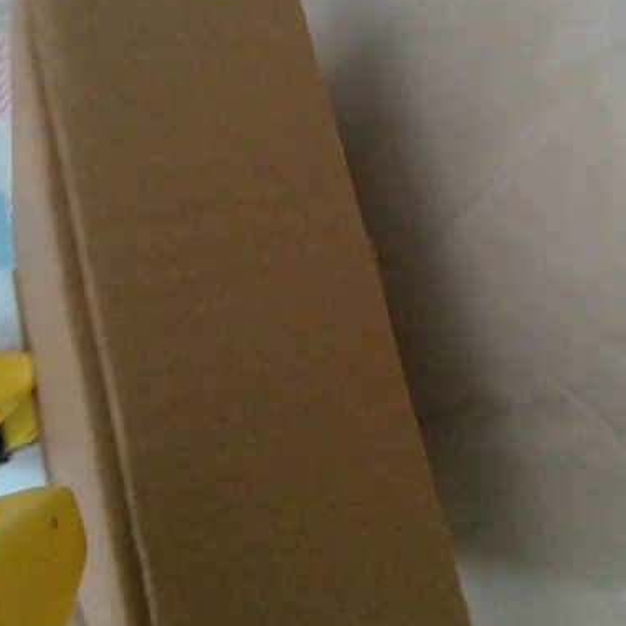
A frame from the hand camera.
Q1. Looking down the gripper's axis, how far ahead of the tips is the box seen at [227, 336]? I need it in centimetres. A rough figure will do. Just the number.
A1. 3

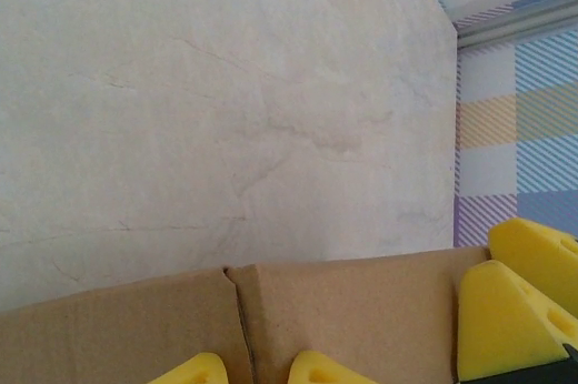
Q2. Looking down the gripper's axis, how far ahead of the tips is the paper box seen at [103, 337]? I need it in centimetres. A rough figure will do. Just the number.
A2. 3

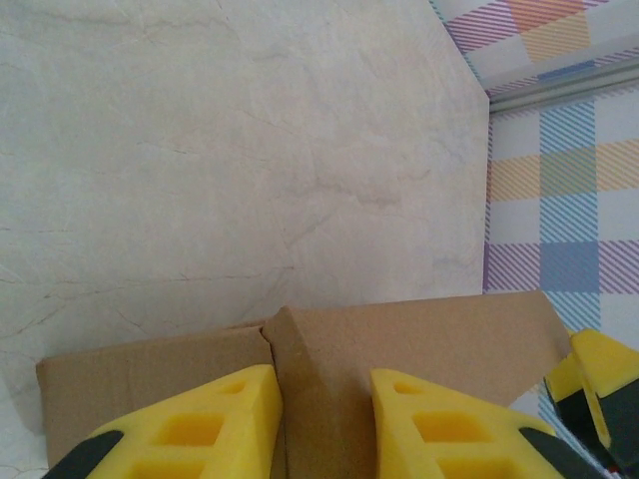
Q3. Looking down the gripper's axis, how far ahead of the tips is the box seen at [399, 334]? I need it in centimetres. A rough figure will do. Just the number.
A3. 3

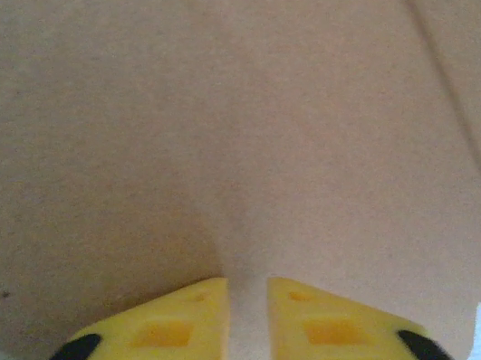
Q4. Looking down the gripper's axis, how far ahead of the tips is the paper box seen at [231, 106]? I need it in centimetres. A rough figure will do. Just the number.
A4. 2

